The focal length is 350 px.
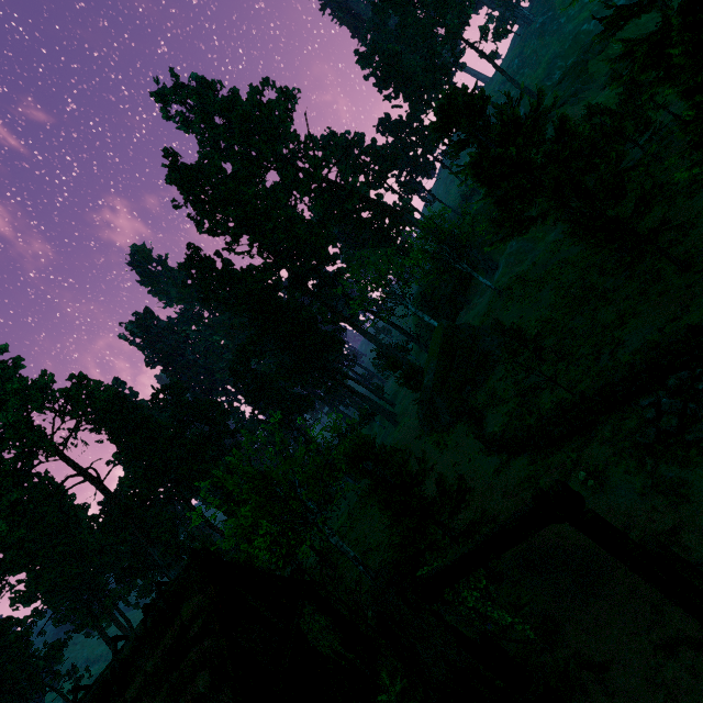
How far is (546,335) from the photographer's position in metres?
22.1

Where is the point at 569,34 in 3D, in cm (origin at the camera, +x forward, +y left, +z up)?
(6038, -3745, 5443)

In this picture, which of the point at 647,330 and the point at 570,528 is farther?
the point at 647,330

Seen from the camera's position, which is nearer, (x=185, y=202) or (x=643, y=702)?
(x=643, y=702)

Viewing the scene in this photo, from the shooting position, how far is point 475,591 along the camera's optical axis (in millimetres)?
6527

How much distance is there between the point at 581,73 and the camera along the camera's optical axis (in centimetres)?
4950

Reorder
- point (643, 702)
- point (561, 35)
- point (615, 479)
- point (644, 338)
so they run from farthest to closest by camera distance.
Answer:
1. point (561, 35)
2. point (644, 338)
3. point (615, 479)
4. point (643, 702)

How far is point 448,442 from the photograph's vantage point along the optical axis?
25125mm

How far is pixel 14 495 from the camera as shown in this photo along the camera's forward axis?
3453 centimetres

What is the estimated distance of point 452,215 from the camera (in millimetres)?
78438

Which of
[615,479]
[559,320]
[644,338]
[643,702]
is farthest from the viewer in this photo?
[559,320]

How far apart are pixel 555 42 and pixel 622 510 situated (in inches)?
3415

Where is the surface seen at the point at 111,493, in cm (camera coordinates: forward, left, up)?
(4225, 2885, -1710)

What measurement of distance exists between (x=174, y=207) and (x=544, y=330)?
4618cm

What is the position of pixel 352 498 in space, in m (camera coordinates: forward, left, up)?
(40.88, -0.06, -17.05)

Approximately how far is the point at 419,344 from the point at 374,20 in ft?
202

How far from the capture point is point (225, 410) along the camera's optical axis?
48.1 m

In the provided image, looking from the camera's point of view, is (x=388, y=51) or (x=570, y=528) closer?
(x=570, y=528)

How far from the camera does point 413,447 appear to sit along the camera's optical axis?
31891 millimetres

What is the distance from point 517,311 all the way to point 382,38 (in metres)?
65.5

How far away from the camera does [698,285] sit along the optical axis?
1195 centimetres

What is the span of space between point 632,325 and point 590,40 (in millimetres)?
59644

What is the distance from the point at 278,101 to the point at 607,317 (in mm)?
51848
